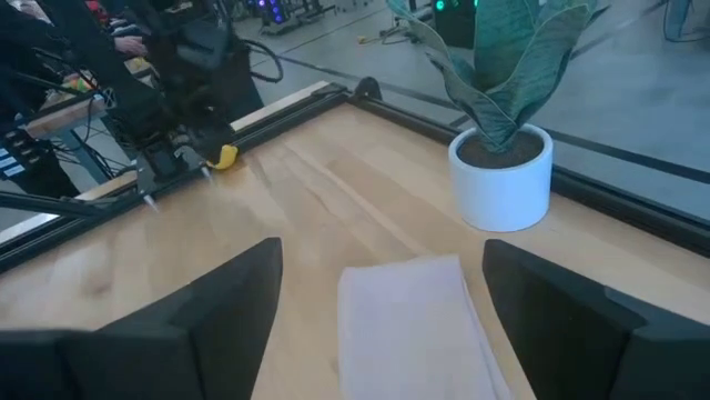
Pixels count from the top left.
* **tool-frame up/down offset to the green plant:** Up: 0.039 m
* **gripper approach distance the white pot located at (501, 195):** 0.217 m
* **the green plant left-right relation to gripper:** Right
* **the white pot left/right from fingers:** Right: 0.121 m
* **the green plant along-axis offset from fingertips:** 0.183 m
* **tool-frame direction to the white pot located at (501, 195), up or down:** Down
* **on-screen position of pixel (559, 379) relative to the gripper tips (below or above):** Below
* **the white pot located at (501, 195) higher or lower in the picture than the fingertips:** Higher
